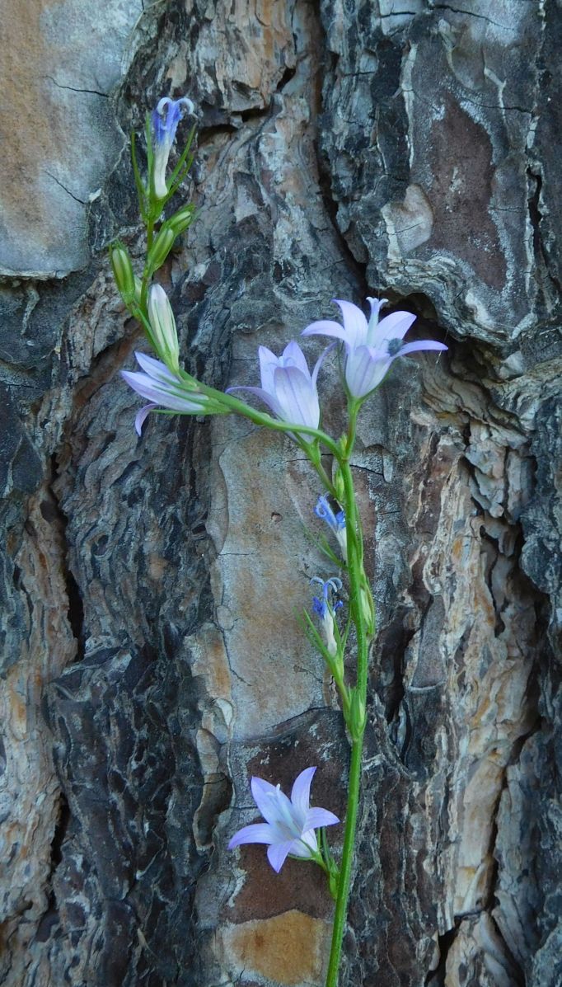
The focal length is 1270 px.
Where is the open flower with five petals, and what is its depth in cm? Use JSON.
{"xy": [370, 342], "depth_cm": 22.8}
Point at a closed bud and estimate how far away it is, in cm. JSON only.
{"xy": [164, 328], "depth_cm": 22.8}
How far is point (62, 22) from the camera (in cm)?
24.6
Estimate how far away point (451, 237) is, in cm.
25.0
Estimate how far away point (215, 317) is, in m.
0.255
